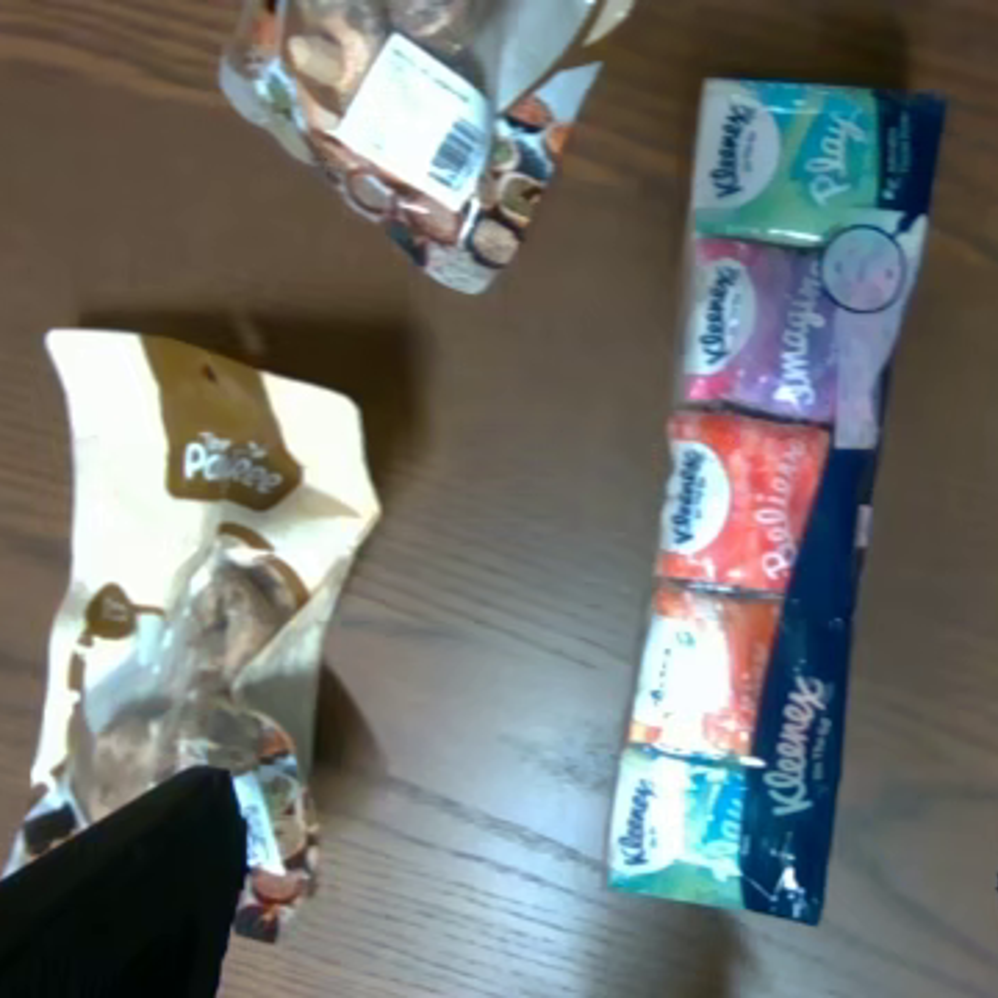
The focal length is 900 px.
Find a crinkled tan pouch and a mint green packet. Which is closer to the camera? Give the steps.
Crinkled tan pouch: at (225, 503), depth ≈ 33.9 cm
Mint green packet: at (819, 153), depth ≈ 27.6 cm
Depths: 27.6 < 33.9
Closer: mint green packet
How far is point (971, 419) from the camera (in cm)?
33.0
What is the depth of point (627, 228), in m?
0.341
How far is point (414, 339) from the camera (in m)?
0.352
